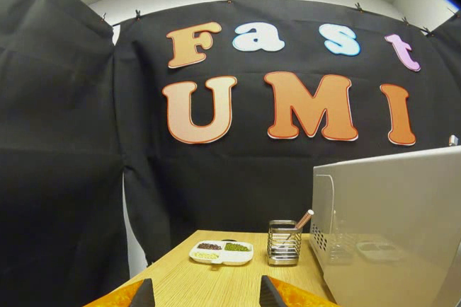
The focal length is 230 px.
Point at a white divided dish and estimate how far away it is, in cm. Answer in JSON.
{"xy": [226, 257], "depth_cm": 53.3}
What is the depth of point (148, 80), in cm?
97.2
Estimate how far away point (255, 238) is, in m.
0.769
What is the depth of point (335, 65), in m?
0.714
